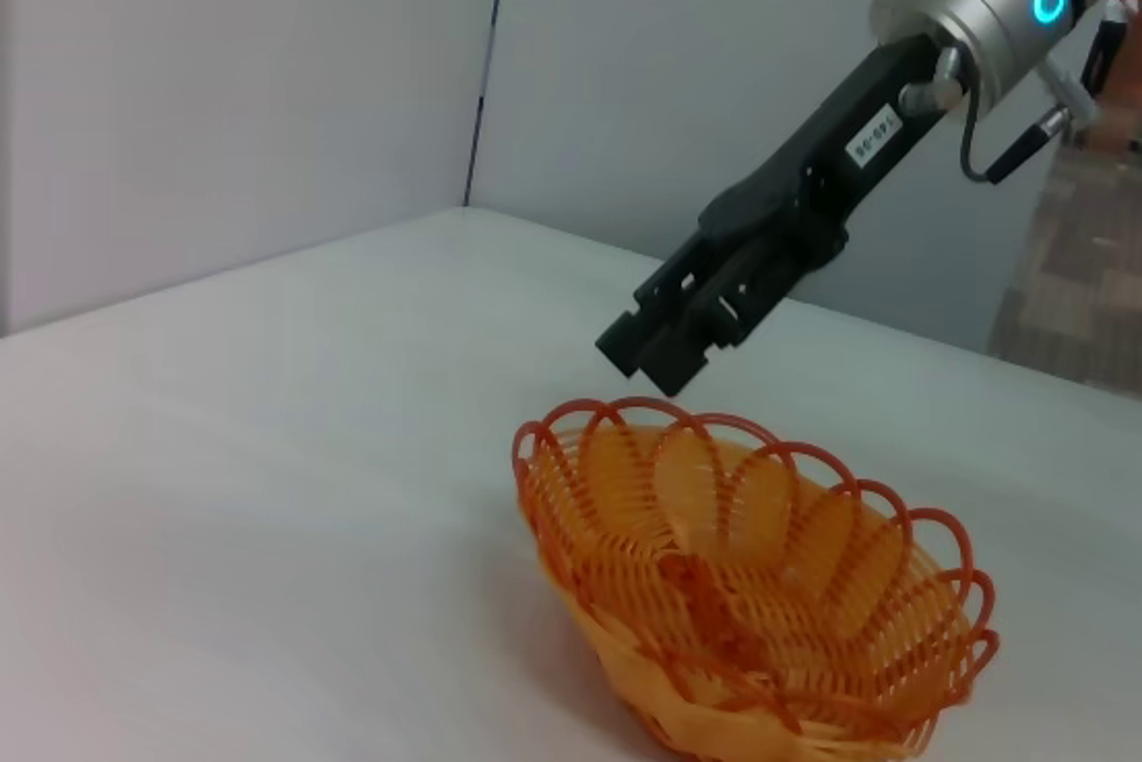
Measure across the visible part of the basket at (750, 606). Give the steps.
Actual span ~ 13.8 cm
Opposite edges: (517, 488), (953, 706)
Span in pixels = sqrt((953 - 517)**2 + (706 - 488)**2) = 487 px
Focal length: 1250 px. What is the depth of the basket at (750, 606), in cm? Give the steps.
Distance from the camera = focal length * actual span / span in pixels = 1250 * 13.8 / 487 = 35.4 cm
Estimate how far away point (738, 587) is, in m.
0.400
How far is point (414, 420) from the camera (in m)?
0.505
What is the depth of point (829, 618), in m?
0.391
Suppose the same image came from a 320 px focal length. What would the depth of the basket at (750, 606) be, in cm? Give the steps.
Distance from the camera = focal length * actual span / span in pixels = 320 * 13.8 / 487 = 9.1 cm
